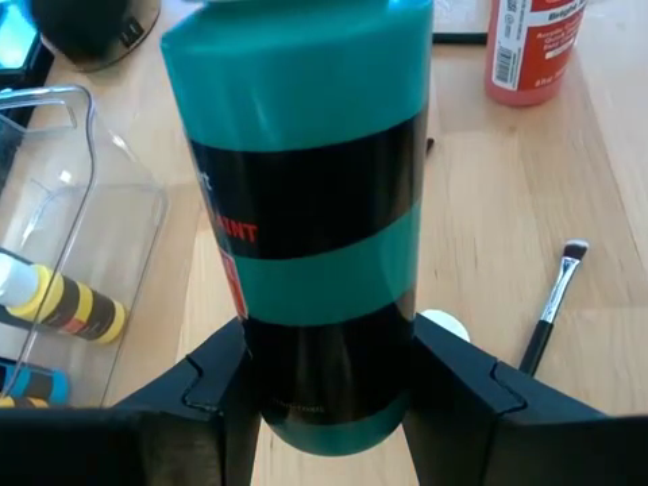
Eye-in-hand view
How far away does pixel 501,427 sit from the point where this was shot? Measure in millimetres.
59
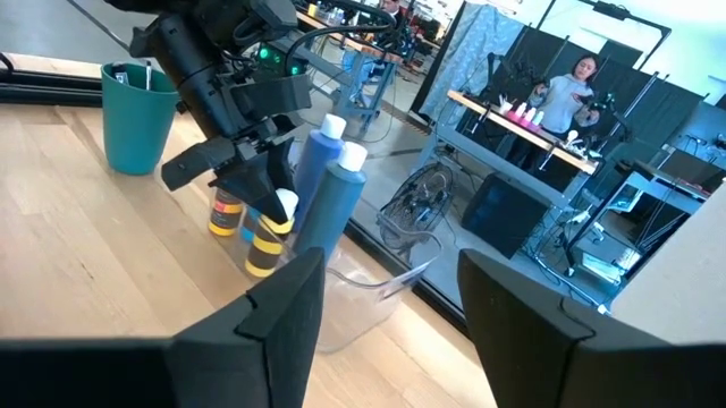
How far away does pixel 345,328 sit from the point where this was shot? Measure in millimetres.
402
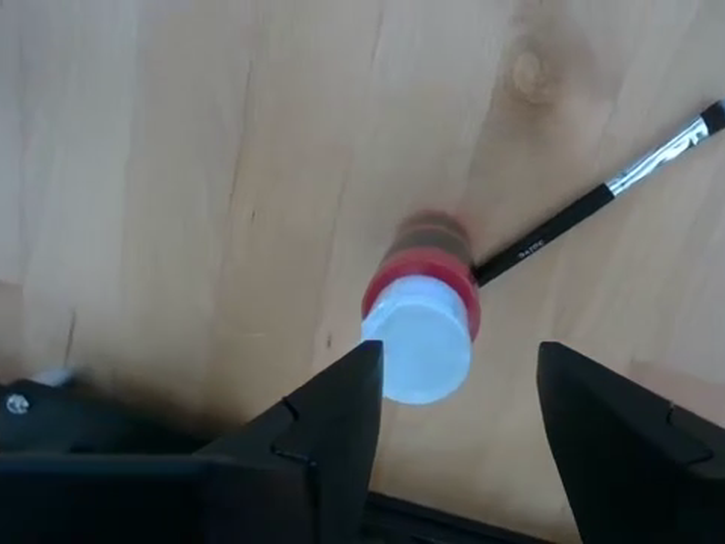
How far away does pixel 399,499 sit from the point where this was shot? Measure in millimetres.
248
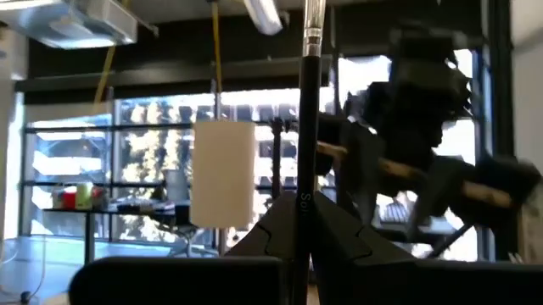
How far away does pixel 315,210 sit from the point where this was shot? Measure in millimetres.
87
